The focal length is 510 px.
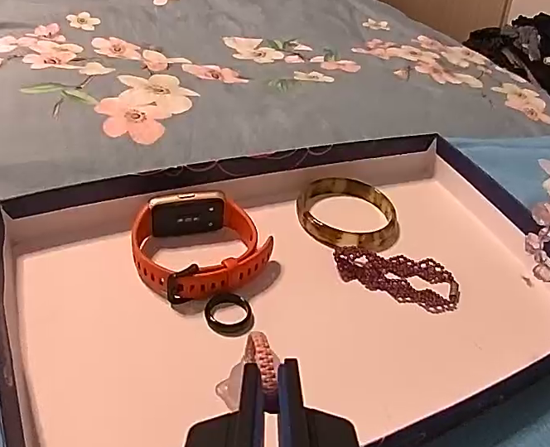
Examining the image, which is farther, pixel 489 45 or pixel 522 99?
pixel 489 45

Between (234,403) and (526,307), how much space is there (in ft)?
0.582

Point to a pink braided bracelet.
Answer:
(261,355)

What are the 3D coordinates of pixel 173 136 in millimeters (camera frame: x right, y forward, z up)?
(-100, 495, 87)

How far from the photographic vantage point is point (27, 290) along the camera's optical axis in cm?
24.0

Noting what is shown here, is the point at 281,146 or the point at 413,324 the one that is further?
the point at 281,146

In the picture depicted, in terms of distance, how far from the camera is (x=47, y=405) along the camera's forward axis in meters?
0.192

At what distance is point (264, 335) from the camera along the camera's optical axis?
237 mm

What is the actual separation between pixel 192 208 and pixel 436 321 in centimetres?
14.4

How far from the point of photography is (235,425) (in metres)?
0.095

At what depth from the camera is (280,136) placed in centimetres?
52.9

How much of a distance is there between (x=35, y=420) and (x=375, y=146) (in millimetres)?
266

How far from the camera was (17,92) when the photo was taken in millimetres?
492

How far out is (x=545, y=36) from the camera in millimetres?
1493

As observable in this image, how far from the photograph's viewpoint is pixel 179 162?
47.5 cm

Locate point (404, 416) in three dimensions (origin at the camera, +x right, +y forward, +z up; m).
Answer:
(0.057, 0.208, -0.084)

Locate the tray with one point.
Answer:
(526,218)

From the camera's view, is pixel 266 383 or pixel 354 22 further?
pixel 354 22

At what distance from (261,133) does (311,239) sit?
25.6cm
